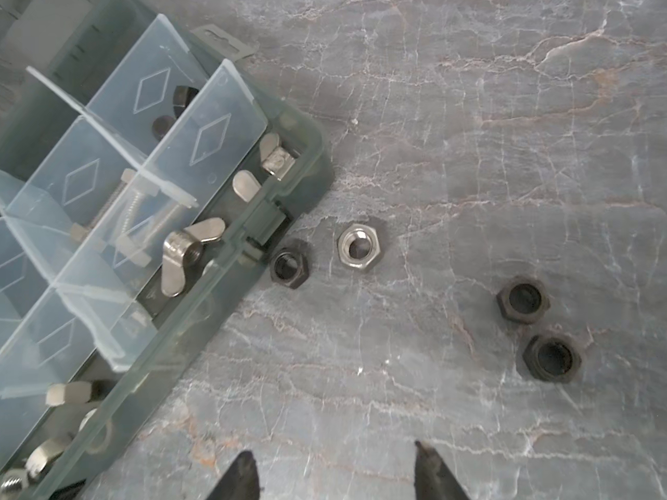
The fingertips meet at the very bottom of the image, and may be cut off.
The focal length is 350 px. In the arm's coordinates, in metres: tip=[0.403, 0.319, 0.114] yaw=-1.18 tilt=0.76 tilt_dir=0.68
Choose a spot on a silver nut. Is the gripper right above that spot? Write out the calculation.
Silver nut: pixel (360, 248)
Where the gripper would land: (379, 420)
Offset right in the picture ≈ -0.007 m
Offset up in the picture ≈ 0.091 m
Picture right, in the arm's axes = (cos(yaw), sin(yaw)) = (cos(-1.18), sin(-1.18)) = (0.381, -0.925)
Picture up, in the arm's axes = (-sin(yaw), cos(yaw)) = (0.925, 0.381)
Move = offset right · picture right + offset up · picture up = -0.007 · (0.381, -0.925) + 0.091 · (0.925, 0.381) = (0.082, 0.041) m
Target = tip + move = (0.403, 0.319) + (0.082, 0.041) = (0.485, 0.360) m
Distance to move = √(0.082² + 0.041²) = 0.092 m
Lined up (within 0.02 m)? 0.092 ≥ 0.02, so no
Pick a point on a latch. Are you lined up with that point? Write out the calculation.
Latch: pixel (267, 221)
Where the gripper would land: (379, 420)
Offset right in the picture ≈ -0.049 m
Offset up in the picture ≈ 0.095 m
Picture right, in the arm's axes = (cos(yaw), sin(yaw)) = (cos(-1.18), sin(-1.18)) = (0.381, -0.925)
Picture up, in the arm's axes = (-sin(yaw), cos(yaw)) = (0.925, 0.381)
Move = offset right · picture right + offset up · picture up = -0.049 · (0.381, -0.925) + 0.095 · (0.925, 0.381) = (0.069, 0.082) m
Target = tip + move = (0.403, 0.319) + (0.069, 0.082) = (0.472, 0.401) m
Distance to move = √(0.069² + 0.082²) = 0.107 m
Lined up (within 0.02 m)? 0.107 ≥ 0.02, so no
